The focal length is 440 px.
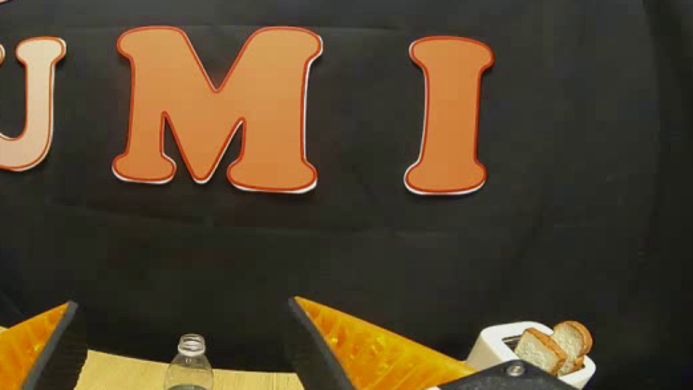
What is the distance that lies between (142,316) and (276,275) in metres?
0.278

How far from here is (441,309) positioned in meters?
0.804

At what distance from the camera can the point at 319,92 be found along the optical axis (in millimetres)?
702

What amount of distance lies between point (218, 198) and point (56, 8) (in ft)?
1.725

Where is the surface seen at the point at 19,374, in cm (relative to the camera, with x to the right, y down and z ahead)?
(-7.9, 6.3, 8.2)

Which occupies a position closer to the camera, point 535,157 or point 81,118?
point 81,118

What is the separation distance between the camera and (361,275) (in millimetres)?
768

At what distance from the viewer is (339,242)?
0.752m

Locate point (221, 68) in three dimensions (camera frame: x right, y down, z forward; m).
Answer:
(-0.207, -0.245, 0.671)

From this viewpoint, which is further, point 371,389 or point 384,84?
point 384,84

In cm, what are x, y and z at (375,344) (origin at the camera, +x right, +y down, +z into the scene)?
(1.3, 5.3, 12.9)

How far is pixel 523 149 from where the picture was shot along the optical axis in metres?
0.774

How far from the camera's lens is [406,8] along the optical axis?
70.4 cm

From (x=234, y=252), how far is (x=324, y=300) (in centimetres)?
19.5

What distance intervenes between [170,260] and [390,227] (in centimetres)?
39.8

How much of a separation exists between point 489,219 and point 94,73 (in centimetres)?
79.5

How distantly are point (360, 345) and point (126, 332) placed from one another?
78.4 centimetres

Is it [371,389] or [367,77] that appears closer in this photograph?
[371,389]

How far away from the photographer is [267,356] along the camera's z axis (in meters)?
0.779

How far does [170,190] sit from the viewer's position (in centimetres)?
69.5

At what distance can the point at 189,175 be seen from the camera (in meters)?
0.695
